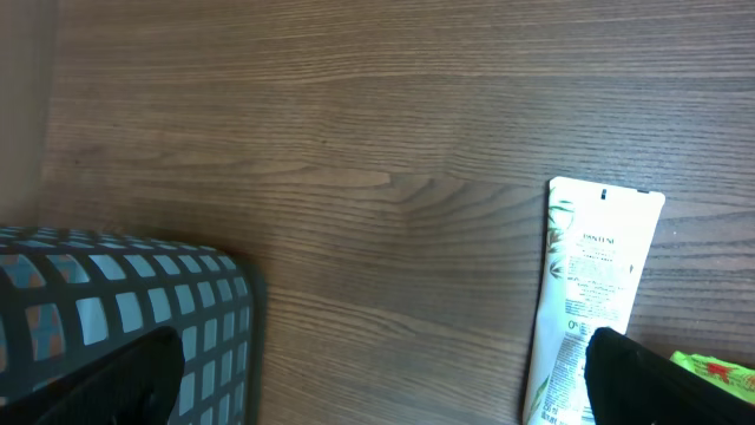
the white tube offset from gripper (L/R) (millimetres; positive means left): -164
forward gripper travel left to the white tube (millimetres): 181
